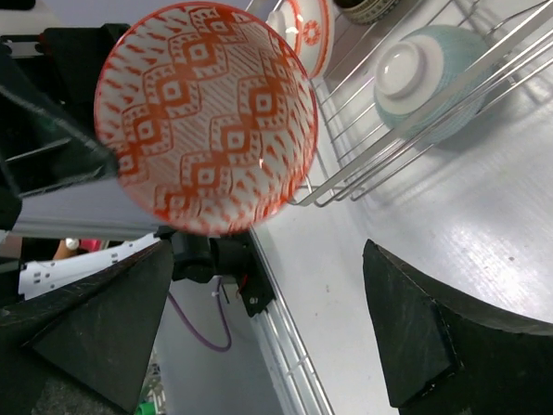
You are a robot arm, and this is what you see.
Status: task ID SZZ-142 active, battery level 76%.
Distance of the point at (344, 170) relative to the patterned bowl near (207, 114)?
Approximately 169 millimeters.

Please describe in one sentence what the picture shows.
A red-and-white patterned bowl is held by a black gripper beside a metal wire rack containing other bowls, including an upturned teal one, above a pale surface.

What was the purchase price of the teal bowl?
The photo cannot show its price.

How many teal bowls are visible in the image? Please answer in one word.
One

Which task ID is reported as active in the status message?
SZZ-142

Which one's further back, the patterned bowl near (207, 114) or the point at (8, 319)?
That's the patterned bowl near (207, 114).

